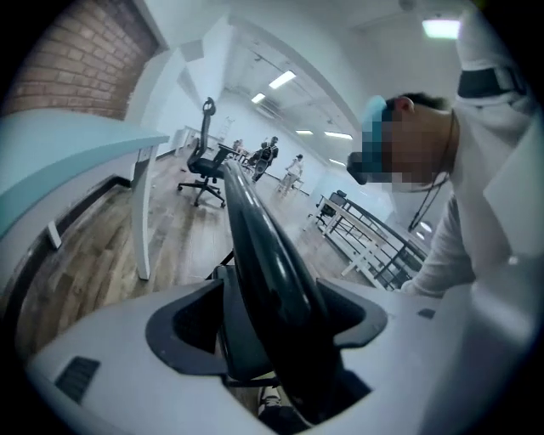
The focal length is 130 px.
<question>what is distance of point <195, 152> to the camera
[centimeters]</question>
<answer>Roughly 132.2 centimeters.</answer>
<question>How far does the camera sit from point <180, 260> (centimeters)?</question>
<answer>Estimated at 77.4 centimeters.</answer>
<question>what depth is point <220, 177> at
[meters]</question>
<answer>Depth: 1.453 meters.</answer>
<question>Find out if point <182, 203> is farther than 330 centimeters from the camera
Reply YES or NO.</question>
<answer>NO</answer>
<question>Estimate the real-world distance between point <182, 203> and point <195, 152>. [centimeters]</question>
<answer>I'd say 63.4 centimeters.</answer>
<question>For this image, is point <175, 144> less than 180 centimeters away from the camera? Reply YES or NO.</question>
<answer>NO</answer>
